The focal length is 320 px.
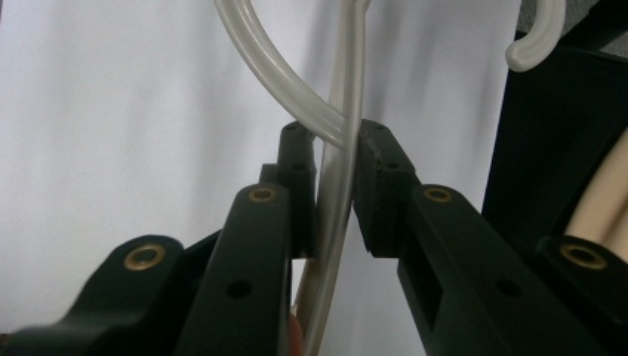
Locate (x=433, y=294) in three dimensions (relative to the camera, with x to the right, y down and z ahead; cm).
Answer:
(2.7, 2.7, 7.3)

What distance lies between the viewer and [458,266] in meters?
0.06

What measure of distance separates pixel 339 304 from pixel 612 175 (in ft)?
0.74

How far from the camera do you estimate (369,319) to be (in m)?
0.19

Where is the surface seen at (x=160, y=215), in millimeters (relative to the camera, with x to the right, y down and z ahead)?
(-92, 23, 193)

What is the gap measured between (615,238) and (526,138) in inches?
3.67

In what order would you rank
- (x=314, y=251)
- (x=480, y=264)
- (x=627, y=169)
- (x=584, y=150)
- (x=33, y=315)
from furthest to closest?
1. (x=584, y=150)
2. (x=627, y=169)
3. (x=33, y=315)
4. (x=314, y=251)
5. (x=480, y=264)

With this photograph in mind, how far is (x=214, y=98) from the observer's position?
0.660 ft

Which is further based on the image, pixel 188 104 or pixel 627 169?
pixel 627 169

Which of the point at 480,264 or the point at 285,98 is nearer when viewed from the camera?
the point at 480,264

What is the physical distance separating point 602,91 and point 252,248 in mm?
343

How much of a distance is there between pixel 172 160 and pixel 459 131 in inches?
7.21

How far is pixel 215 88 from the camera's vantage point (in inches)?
7.95

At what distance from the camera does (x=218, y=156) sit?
0.650 feet

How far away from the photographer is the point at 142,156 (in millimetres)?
196

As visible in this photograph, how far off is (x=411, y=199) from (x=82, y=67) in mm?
220

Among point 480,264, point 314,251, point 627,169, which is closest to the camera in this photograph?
point 480,264

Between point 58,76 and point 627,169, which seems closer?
point 58,76

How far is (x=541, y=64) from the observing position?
286 mm

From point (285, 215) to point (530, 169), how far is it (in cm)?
26.6

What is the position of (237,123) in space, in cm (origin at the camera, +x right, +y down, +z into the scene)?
(-4.7, -3.3, 20.1)

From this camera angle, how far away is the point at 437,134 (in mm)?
206

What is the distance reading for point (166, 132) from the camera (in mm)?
198
